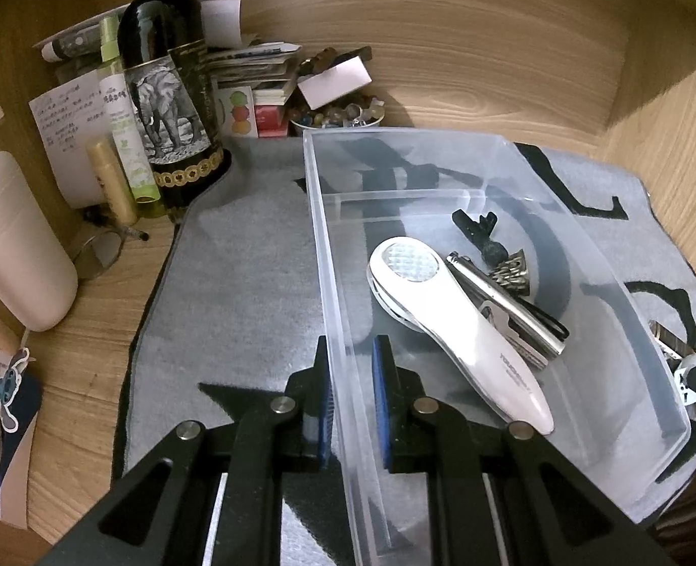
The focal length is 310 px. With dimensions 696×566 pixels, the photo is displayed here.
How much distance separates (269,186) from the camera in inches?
10.56

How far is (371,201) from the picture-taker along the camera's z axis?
0.253 m

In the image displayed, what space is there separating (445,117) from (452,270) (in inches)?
11.33

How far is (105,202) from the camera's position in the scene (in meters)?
0.260

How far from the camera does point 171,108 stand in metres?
0.174

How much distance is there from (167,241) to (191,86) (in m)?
0.144

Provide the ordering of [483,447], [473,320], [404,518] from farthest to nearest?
[473,320], [404,518], [483,447]

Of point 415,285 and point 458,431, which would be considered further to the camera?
point 415,285

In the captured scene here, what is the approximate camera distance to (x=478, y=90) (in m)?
0.342

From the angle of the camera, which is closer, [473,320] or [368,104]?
[473,320]

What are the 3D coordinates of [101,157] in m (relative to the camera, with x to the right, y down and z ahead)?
(-0.236, -0.115, 0.207)

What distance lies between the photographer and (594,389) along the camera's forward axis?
0.154m

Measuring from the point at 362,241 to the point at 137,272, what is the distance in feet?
0.659

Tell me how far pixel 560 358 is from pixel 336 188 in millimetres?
210

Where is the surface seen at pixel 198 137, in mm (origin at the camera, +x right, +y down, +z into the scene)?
(-119, -113, 206)

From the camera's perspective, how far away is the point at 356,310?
0.654 feet

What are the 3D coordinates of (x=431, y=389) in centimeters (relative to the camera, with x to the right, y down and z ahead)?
(4.7, 6.1, 16.6)

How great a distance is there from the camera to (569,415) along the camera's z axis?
0.148 m

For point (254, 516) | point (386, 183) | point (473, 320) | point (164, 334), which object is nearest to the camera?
point (254, 516)

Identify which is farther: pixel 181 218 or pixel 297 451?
pixel 181 218

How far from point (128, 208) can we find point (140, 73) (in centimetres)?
15.7

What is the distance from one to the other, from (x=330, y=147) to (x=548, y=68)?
381 millimetres

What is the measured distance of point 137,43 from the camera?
0.425 feet
